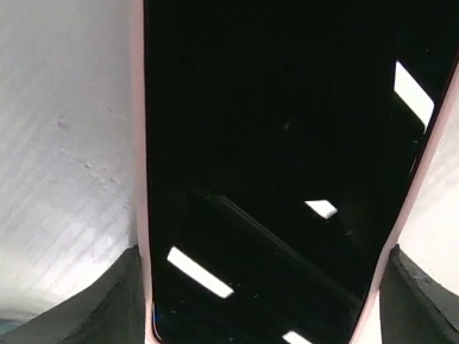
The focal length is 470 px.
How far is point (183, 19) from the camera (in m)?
0.10
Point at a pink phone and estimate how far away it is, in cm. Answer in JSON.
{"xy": [300, 52], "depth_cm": 10.3}
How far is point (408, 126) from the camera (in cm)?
11.7
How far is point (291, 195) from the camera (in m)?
0.13
